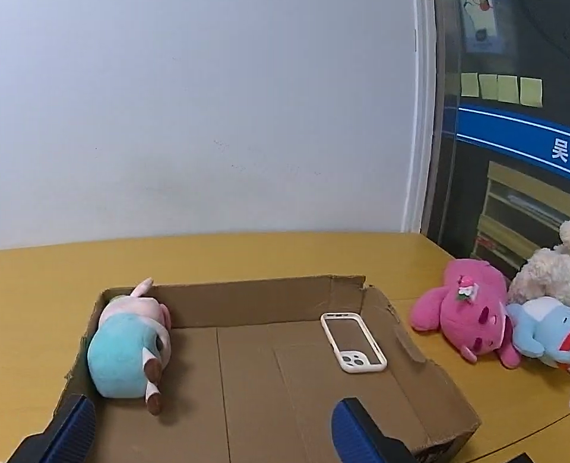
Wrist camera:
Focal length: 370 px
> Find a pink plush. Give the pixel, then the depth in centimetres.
(469, 313), 53.2 centimetres
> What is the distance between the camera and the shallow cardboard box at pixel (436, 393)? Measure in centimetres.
roughly 39.8 centimetres
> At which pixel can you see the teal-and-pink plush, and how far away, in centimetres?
(127, 348), 36.3 centimetres
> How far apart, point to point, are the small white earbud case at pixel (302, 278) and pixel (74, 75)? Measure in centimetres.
small white earbud case not found
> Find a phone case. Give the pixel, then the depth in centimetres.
(353, 342), 55.4 centimetres
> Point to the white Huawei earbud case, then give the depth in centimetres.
not visible
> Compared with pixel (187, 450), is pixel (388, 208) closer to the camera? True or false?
false
